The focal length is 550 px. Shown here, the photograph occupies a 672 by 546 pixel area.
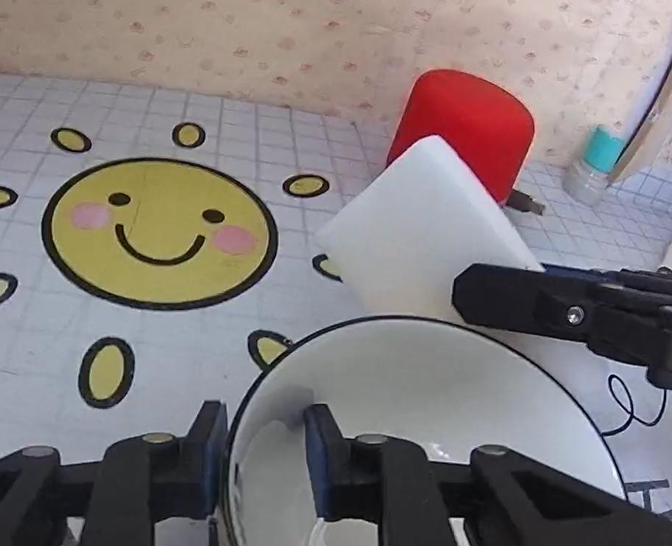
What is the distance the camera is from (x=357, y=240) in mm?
181

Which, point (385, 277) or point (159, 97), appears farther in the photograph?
point (159, 97)

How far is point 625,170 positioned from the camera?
441 mm

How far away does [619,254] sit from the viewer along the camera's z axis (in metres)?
0.380

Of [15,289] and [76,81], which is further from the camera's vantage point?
[76,81]

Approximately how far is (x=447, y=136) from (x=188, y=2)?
0.647 feet

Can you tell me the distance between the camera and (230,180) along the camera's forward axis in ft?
1.010

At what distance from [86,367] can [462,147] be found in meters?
0.216

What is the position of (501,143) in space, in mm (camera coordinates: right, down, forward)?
(91, -70, 285)

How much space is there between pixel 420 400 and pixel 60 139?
0.258 m

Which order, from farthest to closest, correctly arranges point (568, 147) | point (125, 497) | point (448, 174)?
point (568, 147)
point (448, 174)
point (125, 497)

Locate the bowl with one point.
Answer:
[419,431]

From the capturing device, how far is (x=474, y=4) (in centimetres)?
35.0

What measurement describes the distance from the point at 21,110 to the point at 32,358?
0.676 feet

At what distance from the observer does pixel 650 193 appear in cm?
46.0

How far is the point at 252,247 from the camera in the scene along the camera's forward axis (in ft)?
0.883

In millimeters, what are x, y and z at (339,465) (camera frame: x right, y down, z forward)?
(1, 37, 101)

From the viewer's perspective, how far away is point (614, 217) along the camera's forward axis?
1.385 ft
